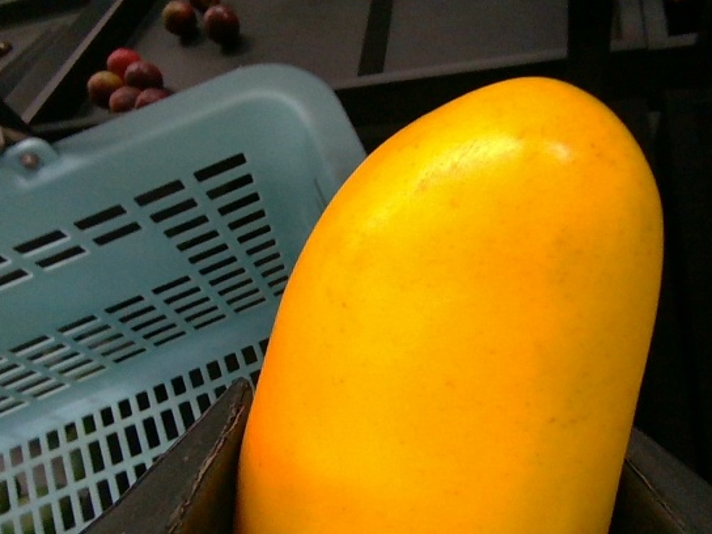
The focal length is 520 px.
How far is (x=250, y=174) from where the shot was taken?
251mm

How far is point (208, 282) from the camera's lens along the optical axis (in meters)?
0.30

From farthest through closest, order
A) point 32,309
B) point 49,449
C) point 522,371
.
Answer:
point 49,449 > point 32,309 > point 522,371

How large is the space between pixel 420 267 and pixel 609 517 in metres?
0.05

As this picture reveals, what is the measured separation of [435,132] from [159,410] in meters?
0.34

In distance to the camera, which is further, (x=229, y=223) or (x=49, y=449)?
(x=49, y=449)

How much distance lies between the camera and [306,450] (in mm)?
68

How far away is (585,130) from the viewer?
66 millimetres

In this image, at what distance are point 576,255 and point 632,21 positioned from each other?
811mm

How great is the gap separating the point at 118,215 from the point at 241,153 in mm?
65

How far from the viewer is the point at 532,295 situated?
0.206 ft

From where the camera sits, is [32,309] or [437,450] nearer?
[437,450]

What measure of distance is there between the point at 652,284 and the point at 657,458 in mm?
25

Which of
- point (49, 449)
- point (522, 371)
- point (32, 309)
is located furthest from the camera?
point (49, 449)

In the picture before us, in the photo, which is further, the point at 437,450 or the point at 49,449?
the point at 49,449

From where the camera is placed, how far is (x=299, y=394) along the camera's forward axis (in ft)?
0.23

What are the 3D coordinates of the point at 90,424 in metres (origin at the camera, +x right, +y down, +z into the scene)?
(-0.184, 0.110, 0.359)

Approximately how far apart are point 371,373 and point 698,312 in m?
0.48

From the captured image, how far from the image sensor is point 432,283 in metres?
0.06

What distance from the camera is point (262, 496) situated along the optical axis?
72 millimetres

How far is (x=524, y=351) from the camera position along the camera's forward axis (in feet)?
0.21

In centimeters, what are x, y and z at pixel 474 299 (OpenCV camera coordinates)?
(1.4, 0.4, 6.3)

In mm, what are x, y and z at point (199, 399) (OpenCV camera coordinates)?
(-109, 93, 363)
